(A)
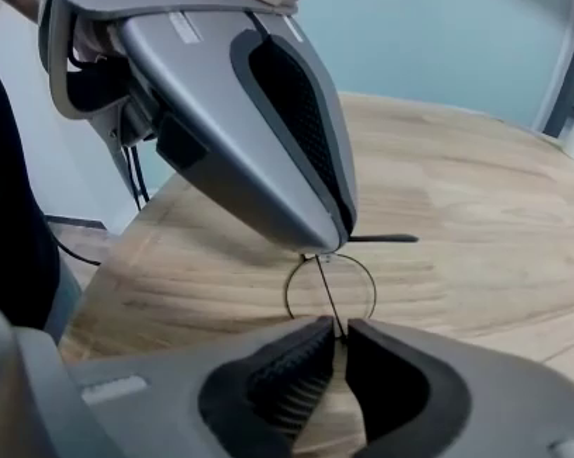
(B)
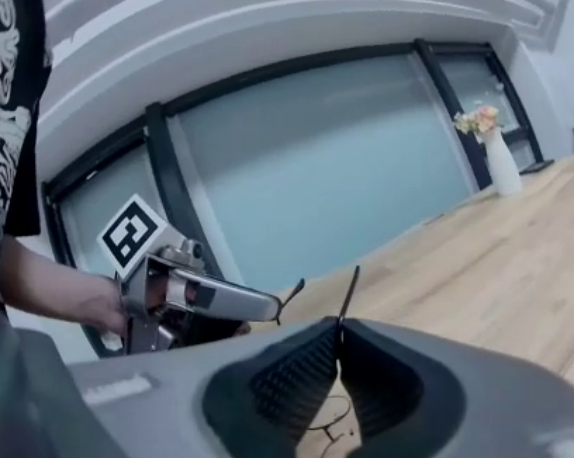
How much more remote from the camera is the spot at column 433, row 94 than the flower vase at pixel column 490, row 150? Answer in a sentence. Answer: The spot at column 433, row 94 is 667 millimetres farther back.
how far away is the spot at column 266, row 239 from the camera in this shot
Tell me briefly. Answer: Maybe 1228 millimetres.
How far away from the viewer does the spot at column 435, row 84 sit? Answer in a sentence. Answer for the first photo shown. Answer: The spot at column 435, row 84 sits about 778 millimetres away.
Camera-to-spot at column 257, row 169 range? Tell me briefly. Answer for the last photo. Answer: Around 1224 millimetres.
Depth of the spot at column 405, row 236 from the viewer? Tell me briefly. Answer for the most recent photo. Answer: Roughly 720 millimetres.
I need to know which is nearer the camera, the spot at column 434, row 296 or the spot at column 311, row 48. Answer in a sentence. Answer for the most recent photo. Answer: The nearer one is the spot at column 434, row 296.
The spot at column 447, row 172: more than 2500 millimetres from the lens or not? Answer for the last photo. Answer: No
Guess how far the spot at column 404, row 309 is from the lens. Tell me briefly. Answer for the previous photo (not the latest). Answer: About 111 millimetres from the camera.
